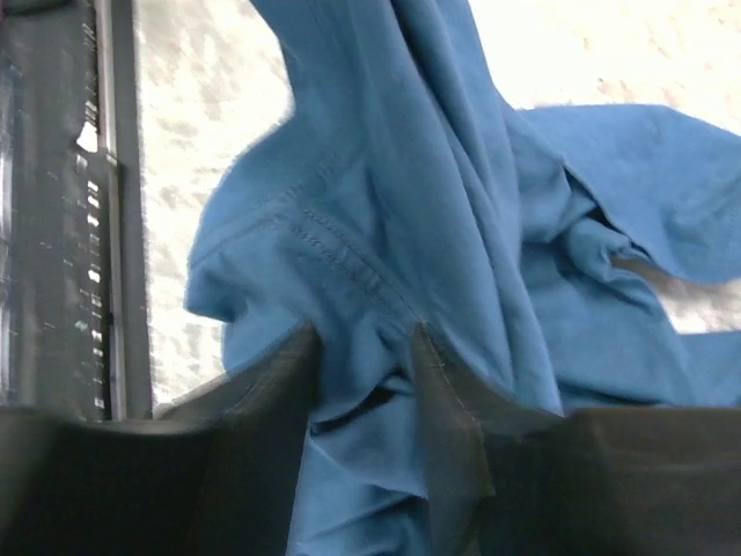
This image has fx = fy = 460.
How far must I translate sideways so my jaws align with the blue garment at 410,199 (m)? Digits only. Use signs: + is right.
0.014
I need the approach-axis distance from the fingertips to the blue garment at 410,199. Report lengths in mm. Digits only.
14
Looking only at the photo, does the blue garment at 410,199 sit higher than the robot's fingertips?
yes
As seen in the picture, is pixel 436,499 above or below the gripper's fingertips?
below
